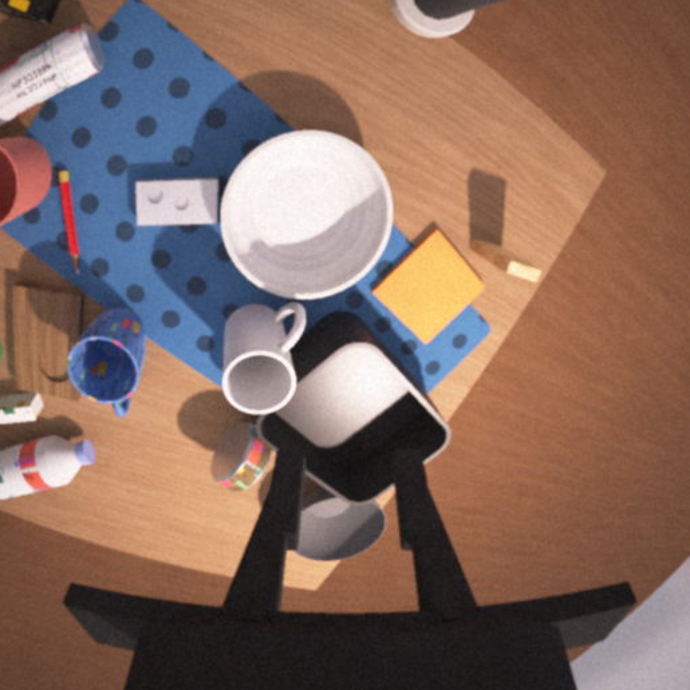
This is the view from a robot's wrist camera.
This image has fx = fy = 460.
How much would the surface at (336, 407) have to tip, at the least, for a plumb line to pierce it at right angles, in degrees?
0
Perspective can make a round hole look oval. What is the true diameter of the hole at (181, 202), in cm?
1.6
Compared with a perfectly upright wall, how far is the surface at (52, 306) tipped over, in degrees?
90
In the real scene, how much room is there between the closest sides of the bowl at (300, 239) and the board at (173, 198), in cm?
1.4
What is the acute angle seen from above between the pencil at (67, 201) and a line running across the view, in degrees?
89
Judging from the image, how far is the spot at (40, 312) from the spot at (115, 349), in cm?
9.8
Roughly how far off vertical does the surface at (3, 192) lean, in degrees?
90
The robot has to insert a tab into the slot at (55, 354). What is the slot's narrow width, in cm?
4.2
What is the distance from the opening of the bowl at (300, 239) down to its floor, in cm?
4.7
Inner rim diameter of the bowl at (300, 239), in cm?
15.5
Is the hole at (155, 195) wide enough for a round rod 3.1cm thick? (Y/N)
N
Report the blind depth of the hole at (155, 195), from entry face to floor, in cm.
0.5
